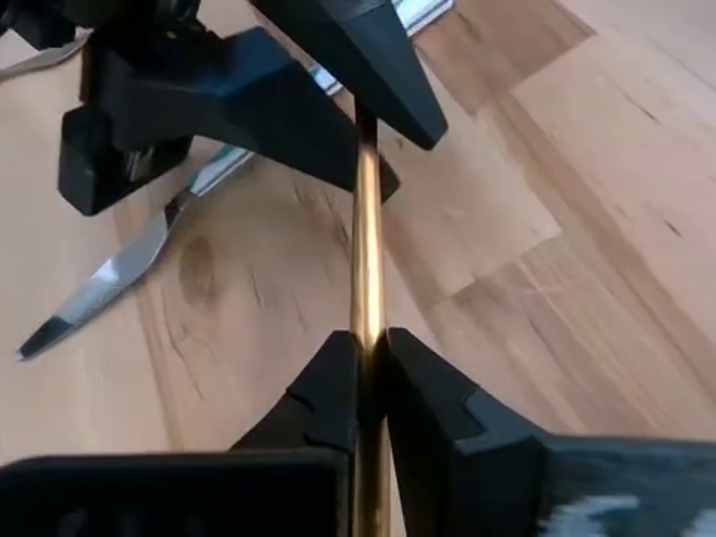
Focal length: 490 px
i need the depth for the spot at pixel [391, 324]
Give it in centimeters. 14.4 cm.
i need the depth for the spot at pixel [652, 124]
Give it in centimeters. 13.7 cm.
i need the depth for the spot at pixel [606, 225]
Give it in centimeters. 13.2 cm.
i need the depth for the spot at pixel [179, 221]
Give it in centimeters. 19.4 cm.
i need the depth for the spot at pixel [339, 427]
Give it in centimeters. 6.4 cm.
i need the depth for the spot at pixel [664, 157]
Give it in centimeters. 13.3 cm.
